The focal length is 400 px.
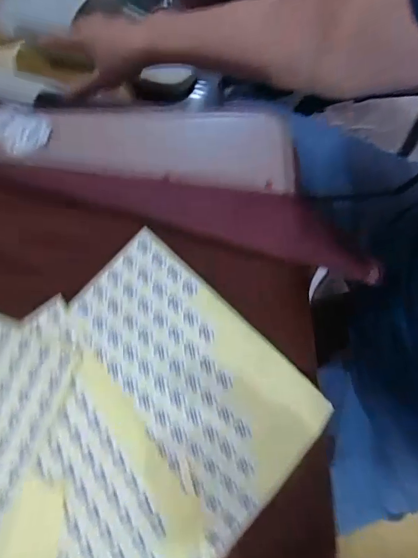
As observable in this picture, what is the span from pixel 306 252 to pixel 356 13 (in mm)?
206

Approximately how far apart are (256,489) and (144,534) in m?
0.070

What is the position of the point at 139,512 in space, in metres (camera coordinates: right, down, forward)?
(-0.041, 0.136, 0.249)

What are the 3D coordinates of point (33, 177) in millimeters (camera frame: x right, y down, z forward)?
(-121, -71, 272)

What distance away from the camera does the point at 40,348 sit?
0.261 metres

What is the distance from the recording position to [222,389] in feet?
0.836

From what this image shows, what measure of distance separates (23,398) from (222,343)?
128 mm

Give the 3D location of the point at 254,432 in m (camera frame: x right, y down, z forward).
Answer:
(0.028, 0.091, 0.250)

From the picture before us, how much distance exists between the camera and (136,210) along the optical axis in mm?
264

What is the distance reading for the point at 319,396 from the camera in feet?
0.829

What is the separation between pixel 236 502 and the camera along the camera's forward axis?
9.73 inches

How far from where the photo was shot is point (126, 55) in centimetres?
40.5

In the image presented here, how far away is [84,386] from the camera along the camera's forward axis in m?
0.257

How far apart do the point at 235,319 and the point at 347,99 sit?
23.5 centimetres

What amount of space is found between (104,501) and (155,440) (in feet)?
0.145

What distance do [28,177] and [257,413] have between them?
0.219 metres

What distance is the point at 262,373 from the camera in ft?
0.837

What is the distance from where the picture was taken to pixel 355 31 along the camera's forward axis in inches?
11.85
